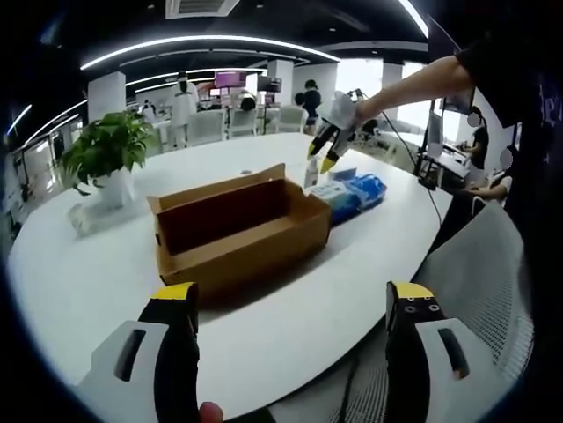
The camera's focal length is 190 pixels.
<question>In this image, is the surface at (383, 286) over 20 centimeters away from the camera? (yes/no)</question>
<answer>yes</answer>
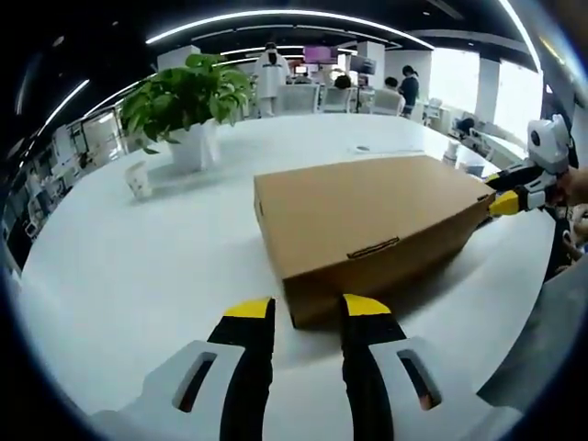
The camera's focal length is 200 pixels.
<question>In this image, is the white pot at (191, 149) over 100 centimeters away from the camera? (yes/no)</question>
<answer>no</answer>
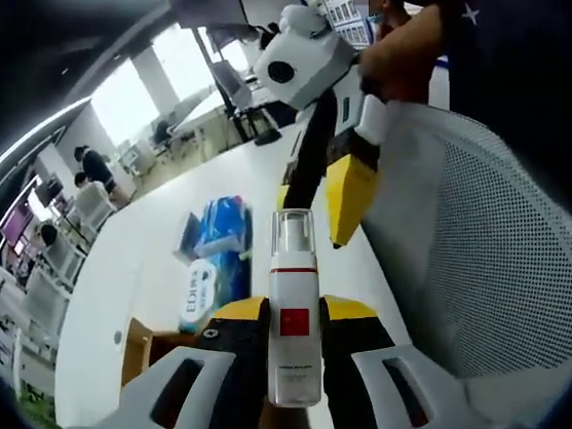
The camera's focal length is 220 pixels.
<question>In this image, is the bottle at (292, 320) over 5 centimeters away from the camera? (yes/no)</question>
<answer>yes</answer>
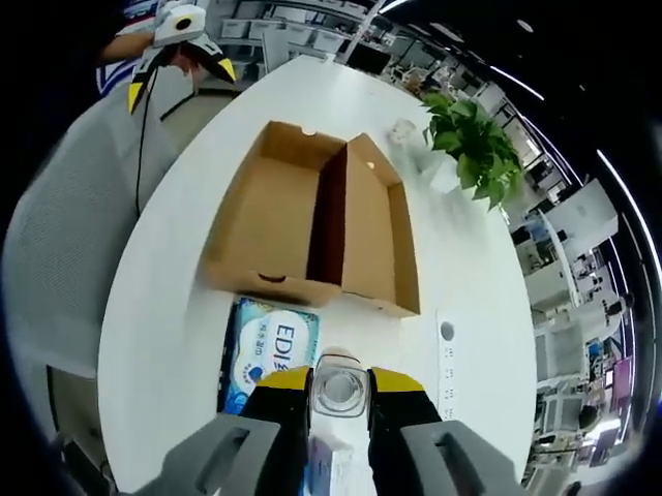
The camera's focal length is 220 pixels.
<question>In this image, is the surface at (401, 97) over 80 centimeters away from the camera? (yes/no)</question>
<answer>yes</answer>
